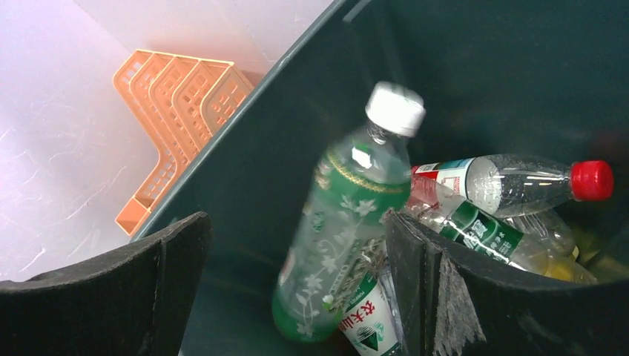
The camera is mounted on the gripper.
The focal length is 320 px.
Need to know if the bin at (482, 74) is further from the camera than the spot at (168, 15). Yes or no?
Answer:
no
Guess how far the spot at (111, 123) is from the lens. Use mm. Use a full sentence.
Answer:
The camera is separated from the spot at (111, 123) by 709 millimeters.
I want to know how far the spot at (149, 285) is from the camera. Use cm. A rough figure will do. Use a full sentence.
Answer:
In camera coordinates, the spot at (149, 285) has a depth of 9 centimeters.
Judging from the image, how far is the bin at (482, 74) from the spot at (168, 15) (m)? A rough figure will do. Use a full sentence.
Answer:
The actual distance between the bin at (482, 74) and the spot at (168, 15) is close to 0.47 meters.
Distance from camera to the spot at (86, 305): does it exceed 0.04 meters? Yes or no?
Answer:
yes
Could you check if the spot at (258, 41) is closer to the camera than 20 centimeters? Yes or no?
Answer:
no
